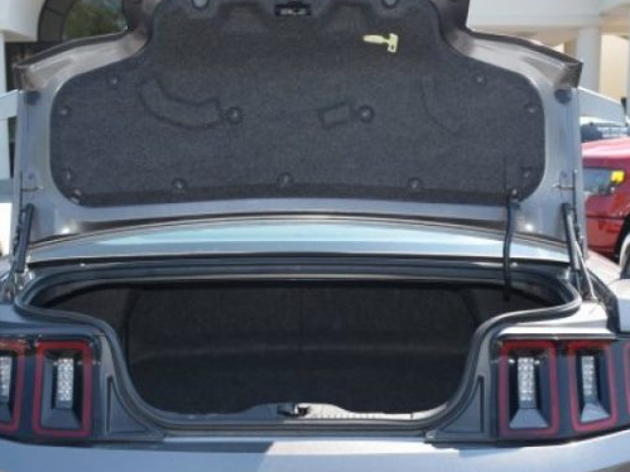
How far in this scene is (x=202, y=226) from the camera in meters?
2.92

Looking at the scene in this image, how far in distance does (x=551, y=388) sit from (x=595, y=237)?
616 cm

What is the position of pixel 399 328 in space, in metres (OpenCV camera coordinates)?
(0.32, 0.35, 3.52)

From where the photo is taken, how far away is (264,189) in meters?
3.06

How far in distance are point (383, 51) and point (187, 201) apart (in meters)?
0.77

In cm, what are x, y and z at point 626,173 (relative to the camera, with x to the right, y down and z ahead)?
(261, -52, 801)

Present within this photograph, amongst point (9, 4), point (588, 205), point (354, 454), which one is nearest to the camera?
point (354, 454)

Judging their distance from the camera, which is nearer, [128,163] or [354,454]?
[354,454]

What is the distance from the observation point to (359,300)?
3.51 metres

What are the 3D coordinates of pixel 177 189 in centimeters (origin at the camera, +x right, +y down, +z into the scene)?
(-44, -15, 304)

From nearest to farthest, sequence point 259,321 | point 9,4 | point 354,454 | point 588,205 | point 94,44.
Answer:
point 354,454, point 94,44, point 259,321, point 588,205, point 9,4

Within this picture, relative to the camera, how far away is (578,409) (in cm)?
218

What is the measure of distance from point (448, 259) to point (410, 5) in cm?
75

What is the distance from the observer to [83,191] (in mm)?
2964

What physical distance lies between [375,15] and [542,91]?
553 millimetres

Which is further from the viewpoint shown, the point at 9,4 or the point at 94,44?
the point at 9,4

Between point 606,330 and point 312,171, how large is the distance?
113 centimetres

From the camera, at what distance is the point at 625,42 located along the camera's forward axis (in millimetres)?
28557

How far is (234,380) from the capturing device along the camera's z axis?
315 cm

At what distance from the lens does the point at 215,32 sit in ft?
9.45

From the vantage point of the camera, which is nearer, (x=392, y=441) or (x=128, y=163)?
(x=392, y=441)

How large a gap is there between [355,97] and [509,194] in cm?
57

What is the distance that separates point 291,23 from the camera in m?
2.85
